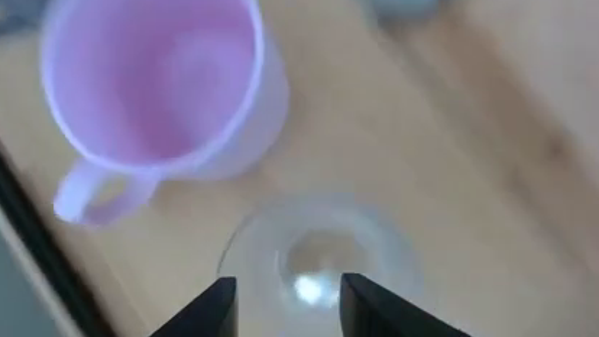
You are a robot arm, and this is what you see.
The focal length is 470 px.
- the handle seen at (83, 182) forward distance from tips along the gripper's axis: 81 mm
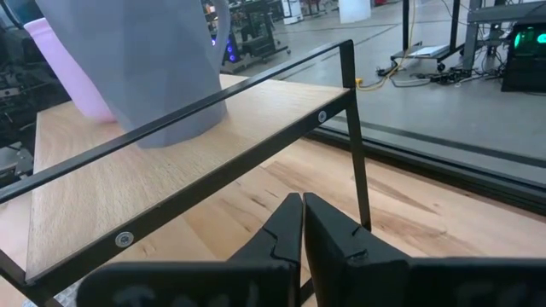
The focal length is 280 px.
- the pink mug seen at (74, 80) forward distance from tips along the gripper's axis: 148 mm
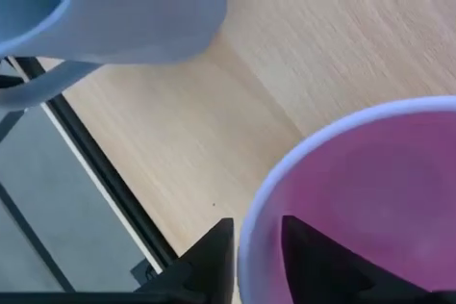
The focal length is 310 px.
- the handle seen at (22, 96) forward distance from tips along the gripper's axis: 45 mm
